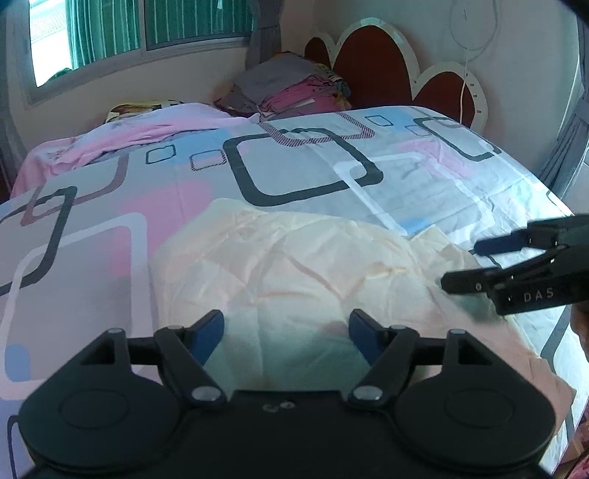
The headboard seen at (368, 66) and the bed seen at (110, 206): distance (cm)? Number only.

146.1

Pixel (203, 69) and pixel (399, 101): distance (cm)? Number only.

124.6

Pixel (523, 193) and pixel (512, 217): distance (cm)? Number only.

16.7

